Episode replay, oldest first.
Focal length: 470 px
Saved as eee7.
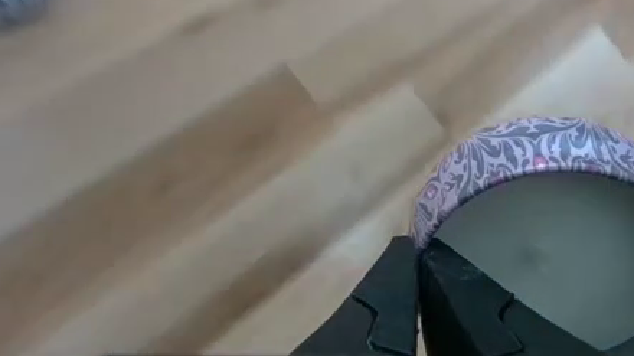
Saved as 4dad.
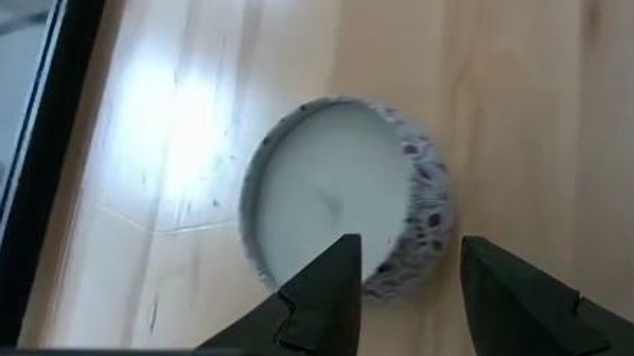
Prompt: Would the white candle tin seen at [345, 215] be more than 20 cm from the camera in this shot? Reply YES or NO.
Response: NO

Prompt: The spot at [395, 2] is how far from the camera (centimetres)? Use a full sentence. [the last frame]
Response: The spot at [395, 2] lies at roughly 17.4 cm from the camera.

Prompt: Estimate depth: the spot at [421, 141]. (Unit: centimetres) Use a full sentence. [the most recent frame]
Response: The spot at [421, 141] appears at a camera distance of 12.4 cm.

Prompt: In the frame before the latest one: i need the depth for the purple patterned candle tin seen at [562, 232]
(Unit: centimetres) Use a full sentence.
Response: The estimated depth of the purple patterned candle tin seen at [562, 232] from the camera is 10.2 cm.

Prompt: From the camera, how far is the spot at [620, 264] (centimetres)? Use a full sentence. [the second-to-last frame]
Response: From the lens, the spot at [620, 264] is about 10.2 cm away.

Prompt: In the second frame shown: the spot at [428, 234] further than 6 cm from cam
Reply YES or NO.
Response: YES

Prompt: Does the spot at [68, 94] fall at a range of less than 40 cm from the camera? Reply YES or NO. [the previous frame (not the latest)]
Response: YES

